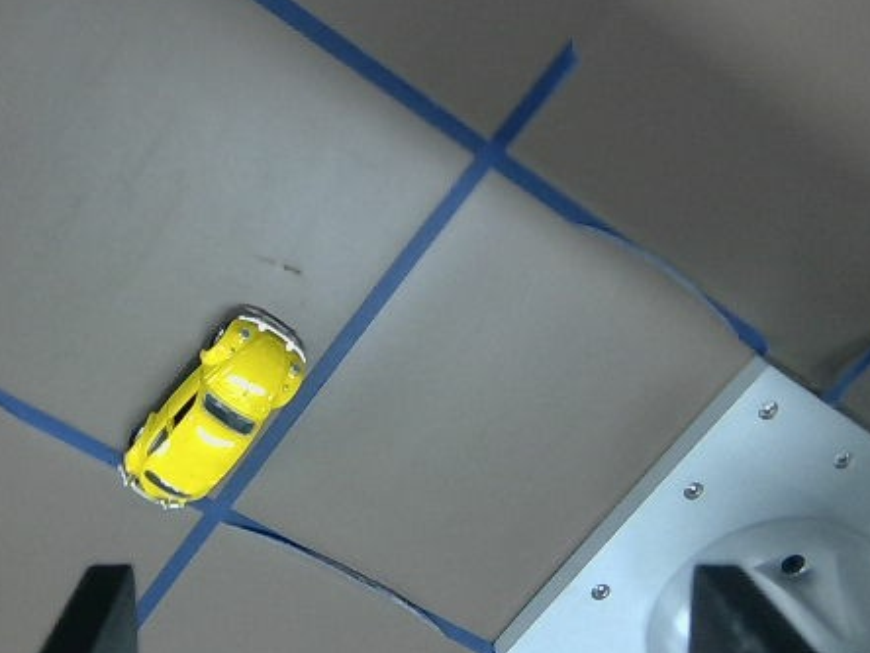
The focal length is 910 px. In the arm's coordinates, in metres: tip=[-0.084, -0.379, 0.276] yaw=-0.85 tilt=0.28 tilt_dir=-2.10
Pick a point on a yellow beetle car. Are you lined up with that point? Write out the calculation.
Yellow beetle car: pixel (249, 373)
Where the gripper would land: (307, 159)
Error right in the picture ≈ -0.031 m
Error up in the picture ≈ -0.099 m
Picture right, in the arm's axes = (cos(yaw), sin(yaw)) = (cos(-0.85), sin(-0.85)) = (0.660, -0.751)
Picture up, in the arm's axes = (-sin(yaw), cos(yaw)) = (0.751, 0.660)
Move = error right × picture right + error up × picture up = -0.031 × (0.660, -0.751) + (-0.099) × (0.751, 0.660) = (-0.095, -0.042) m
Goal = tip + move = (-0.084, -0.379) + (-0.095, -0.042) = (-0.179, -0.421) m
Length of the move = √((-0.095)² + (-0.042)²) = 0.104 m
Lined up (within 0.02 m)? 0.104 ≥ 0.02, so no
